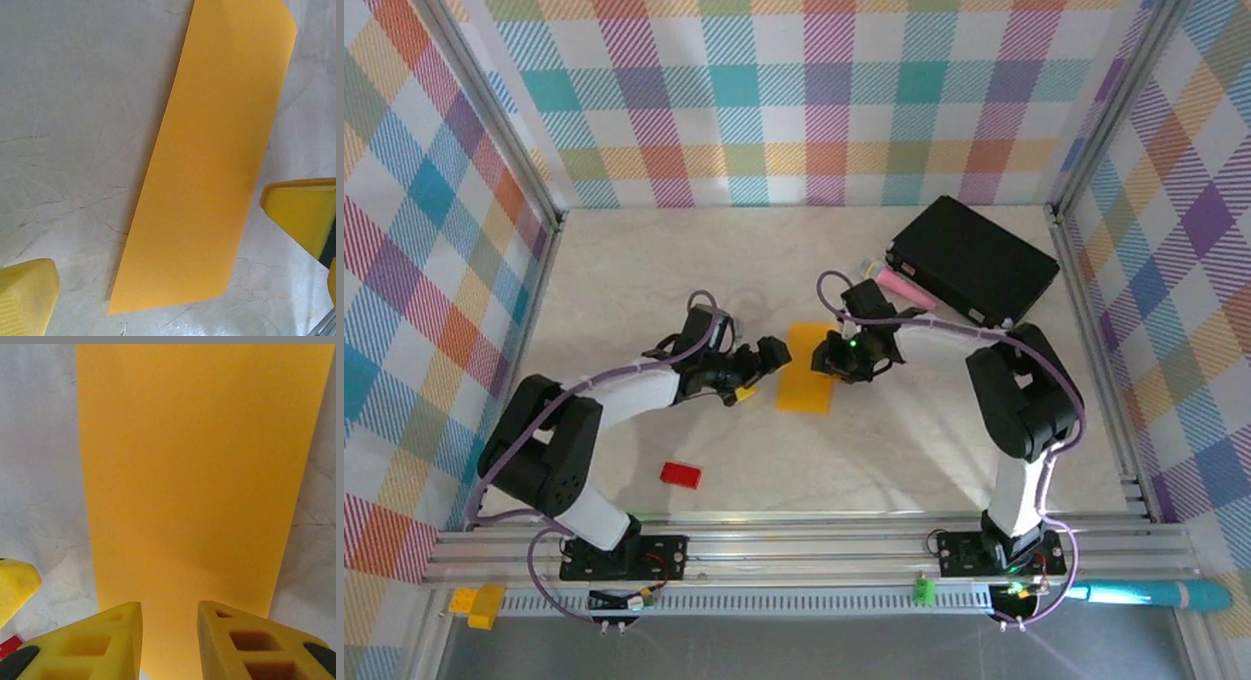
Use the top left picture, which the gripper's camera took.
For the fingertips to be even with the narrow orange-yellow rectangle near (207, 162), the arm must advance 3.4 in.
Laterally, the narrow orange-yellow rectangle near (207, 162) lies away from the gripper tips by 0.4 in right.
